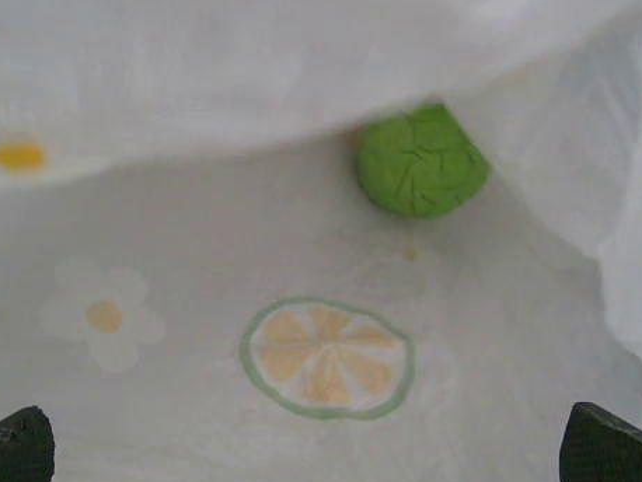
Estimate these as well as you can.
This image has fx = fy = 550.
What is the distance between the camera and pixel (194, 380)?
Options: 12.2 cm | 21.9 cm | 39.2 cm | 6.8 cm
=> 21.9 cm
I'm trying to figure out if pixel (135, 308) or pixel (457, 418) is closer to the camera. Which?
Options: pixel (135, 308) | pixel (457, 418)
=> pixel (135, 308)
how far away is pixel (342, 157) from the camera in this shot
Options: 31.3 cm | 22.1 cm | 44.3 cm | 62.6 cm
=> 31.3 cm
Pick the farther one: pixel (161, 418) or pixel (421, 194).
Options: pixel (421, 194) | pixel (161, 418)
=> pixel (421, 194)
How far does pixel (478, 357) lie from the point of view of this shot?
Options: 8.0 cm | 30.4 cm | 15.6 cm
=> 30.4 cm
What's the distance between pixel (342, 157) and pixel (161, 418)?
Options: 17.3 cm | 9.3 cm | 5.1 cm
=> 17.3 cm
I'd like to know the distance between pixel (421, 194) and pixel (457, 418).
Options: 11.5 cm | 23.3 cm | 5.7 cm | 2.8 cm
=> 11.5 cm
